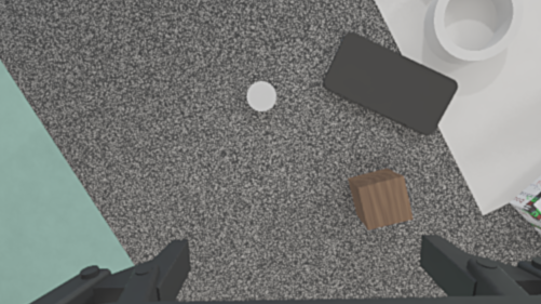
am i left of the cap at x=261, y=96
No.

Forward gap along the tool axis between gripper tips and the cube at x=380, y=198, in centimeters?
That'd be 21.5 centimeters.

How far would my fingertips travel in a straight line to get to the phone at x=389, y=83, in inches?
Close to 12.0 inches.

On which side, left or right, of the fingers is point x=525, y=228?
Confirmed: right.

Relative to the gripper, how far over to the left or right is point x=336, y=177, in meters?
I'd say 0.074 meters to the right.

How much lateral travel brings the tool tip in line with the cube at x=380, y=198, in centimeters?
11.3 centimeters to the right or so.

